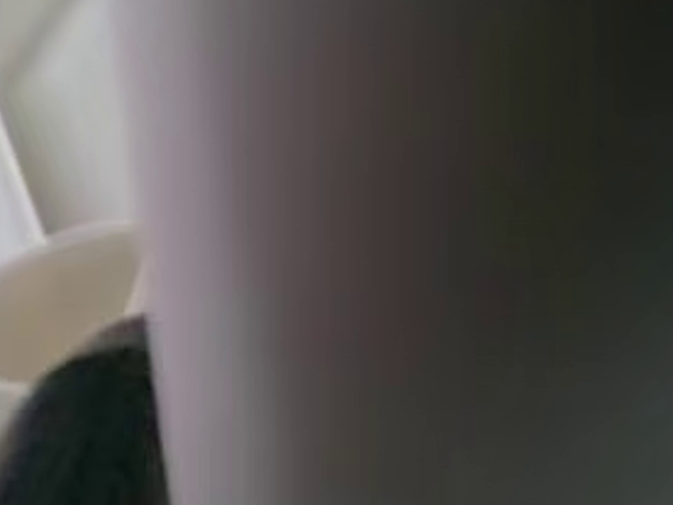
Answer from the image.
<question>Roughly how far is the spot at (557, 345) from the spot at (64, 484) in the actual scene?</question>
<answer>3.0 cm</answer>
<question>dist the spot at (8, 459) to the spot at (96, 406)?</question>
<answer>0.6 cm</answer>
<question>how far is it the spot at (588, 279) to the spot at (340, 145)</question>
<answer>1.4 cm</answer>
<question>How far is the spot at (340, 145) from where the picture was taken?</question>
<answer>4.7 cm</answer>
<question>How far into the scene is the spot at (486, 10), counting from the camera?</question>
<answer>4.2 cm</answer>
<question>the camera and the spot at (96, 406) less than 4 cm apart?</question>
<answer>no</answer>
